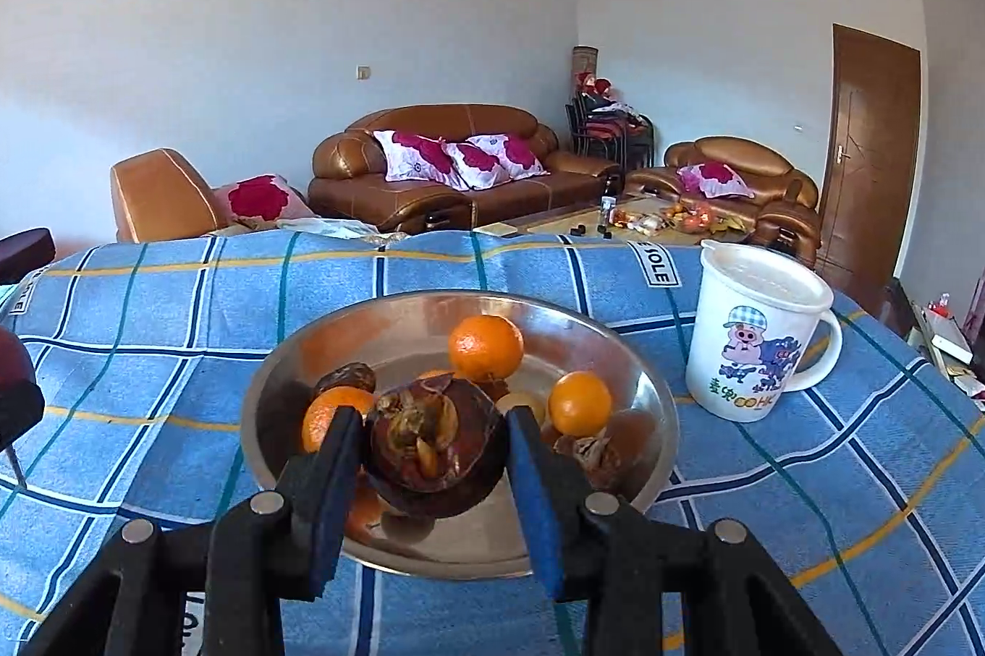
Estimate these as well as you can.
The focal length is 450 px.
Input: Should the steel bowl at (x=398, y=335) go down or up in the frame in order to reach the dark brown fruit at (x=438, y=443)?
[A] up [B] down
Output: [B] down
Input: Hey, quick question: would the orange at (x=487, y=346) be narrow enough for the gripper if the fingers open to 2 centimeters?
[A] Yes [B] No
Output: [B] No
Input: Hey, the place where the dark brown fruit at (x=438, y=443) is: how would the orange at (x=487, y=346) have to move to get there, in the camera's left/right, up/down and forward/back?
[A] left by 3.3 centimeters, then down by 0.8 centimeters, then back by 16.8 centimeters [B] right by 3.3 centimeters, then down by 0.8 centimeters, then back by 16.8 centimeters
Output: [A] left by 3.3 centimeters, then down by 0.8 centimeters, then back by 16.8 centimeters
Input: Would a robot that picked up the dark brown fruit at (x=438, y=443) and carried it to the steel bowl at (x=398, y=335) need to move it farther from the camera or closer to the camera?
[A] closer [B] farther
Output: [B] farther
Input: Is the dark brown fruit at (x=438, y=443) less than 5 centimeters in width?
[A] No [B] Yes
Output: [B] Yes
